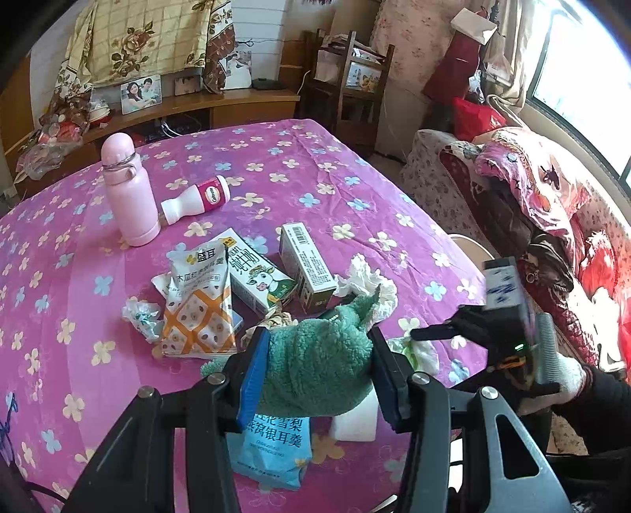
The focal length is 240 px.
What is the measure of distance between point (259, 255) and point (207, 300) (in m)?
0.085

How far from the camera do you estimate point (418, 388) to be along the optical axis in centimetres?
6.9

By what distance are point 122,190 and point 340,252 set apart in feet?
1.032

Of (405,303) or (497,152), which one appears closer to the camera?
(405,303)

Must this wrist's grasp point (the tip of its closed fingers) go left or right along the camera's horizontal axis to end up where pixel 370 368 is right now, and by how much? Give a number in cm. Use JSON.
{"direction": "right", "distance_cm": 2.5}

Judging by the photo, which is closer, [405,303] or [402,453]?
[402,453]

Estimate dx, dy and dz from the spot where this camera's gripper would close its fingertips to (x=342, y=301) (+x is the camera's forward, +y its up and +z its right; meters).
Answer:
(0.162, -0.002, 0.034)

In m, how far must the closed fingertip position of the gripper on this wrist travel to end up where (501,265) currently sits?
0.149

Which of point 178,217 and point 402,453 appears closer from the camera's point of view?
point 402,453

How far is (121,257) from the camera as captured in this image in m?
0.271

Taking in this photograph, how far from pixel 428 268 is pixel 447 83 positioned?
1.485 metres

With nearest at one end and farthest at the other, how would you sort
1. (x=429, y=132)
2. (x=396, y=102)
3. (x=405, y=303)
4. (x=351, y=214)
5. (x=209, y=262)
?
(x=209, y=262)
(x=405, y=303)
(x=351, y=214)
(x=429, y=132)
(x=396, y=102)

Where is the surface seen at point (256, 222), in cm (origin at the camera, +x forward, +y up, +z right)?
(35.8, 7.4, -8.9)

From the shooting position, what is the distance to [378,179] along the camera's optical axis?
1.722 feet

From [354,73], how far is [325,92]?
224mm

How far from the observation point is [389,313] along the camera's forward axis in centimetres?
27.5

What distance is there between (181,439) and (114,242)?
304 millimetres

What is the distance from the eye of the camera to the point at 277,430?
0.177 meters

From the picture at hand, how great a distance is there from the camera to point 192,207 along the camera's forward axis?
32.2 cm

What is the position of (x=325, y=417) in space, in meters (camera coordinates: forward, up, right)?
(0.208, -0.144, 0.010)

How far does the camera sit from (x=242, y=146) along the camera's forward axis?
523 mm

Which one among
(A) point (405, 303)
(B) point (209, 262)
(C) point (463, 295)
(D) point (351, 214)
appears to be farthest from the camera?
(D) point (351, 214)

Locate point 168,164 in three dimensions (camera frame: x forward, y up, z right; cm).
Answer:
(43.4, 23.9, -32.9)

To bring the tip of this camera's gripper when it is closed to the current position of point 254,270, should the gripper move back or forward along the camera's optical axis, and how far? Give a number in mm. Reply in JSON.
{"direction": "forward", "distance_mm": 127}

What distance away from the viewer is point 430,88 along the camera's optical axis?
117.2 centimetres

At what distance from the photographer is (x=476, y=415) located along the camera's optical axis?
0.181ft

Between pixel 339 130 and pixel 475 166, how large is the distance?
0.879 meters
